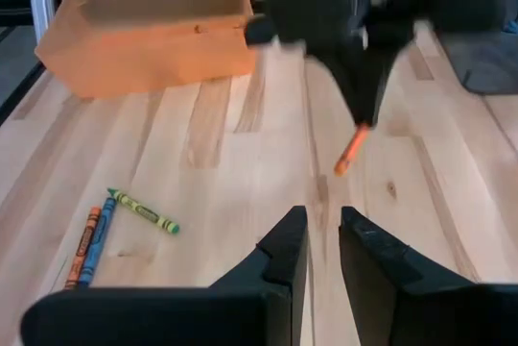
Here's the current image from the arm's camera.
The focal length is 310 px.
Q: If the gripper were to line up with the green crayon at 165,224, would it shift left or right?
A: left
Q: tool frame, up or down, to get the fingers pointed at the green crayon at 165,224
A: down
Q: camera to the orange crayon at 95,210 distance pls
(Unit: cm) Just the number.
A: 28.8
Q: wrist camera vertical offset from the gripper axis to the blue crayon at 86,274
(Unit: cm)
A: down by 11.2
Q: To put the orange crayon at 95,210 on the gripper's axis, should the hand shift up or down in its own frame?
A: down
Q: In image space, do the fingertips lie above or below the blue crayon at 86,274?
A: above
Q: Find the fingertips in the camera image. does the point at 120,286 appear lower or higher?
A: lower
